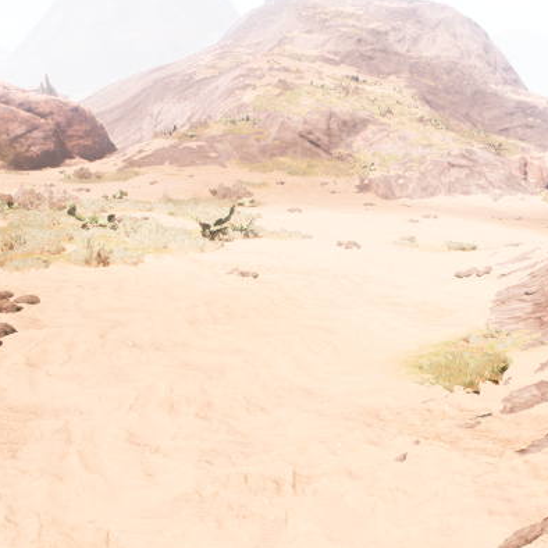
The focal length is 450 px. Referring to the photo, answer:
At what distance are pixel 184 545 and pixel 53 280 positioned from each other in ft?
15.8

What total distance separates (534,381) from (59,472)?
262 cm

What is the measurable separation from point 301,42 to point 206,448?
5871 cm

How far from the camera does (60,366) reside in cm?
342

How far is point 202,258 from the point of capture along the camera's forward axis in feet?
24.5

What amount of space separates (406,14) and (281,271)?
6647 centimetres

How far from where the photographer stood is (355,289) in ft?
19.8

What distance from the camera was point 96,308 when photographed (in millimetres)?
4805

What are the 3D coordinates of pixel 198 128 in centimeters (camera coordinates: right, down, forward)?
(-383, -748, 2580)

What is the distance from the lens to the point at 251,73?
3952 cm

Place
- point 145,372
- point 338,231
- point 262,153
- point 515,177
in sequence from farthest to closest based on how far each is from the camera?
point 515,177 → point 262,153 → point 338,231 → point 145,372

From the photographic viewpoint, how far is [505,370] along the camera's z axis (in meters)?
2.50

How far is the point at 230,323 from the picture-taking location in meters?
4.57

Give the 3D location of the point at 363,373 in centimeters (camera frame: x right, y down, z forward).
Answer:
(69, 77, 328)

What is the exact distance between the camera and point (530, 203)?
82.5 feet

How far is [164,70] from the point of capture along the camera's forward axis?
64862 mm

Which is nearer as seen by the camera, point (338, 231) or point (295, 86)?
point (338, 231)

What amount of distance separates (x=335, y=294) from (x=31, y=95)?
76.0ft

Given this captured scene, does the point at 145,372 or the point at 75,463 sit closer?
the point at 75,463

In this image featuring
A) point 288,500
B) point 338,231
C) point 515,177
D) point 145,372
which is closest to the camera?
point 288,500

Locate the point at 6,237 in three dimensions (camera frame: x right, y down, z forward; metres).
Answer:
(-3.78, -0.45, 7.08)

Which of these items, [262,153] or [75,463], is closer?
[75,463]

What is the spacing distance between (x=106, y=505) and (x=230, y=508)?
0.58 metres
